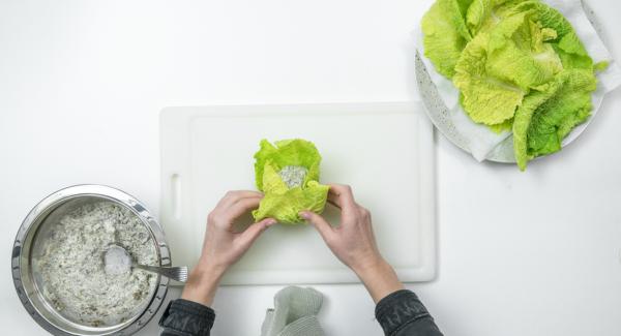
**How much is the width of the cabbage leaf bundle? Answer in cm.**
10.3cm

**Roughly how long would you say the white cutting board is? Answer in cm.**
41.0cm.

